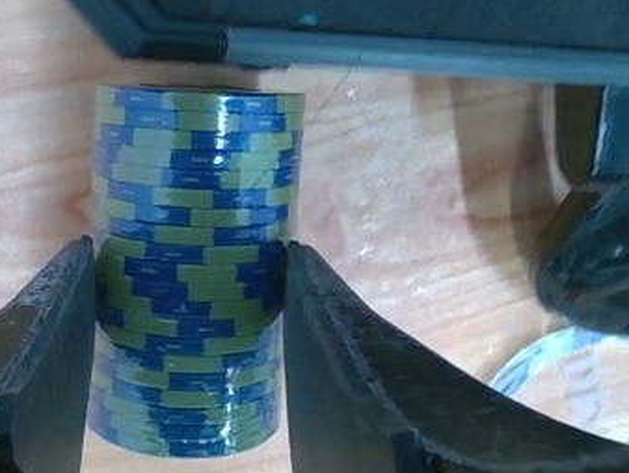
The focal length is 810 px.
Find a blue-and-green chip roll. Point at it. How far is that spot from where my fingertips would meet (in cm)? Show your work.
Where the fingertips would meet: at (191, 262), depth ≈ 14.9 cm
Blue-and-green chip roll: at (194, 179), depth ≈ 13.5 cm
Forward = object depth - fingertip depth = 13.5 - 14.9 = -1.4 cm
Right of the fingertips ≈ 0.1 cm
Down from the fingertips ≈ -1.5 cm
Total distance = √(forward² + right² + down²) = √((-1.4)² + 0.1² + (-1.5)²) = 2.1 cm
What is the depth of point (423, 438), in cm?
6.6
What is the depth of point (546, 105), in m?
0.18
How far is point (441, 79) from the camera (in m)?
0.18
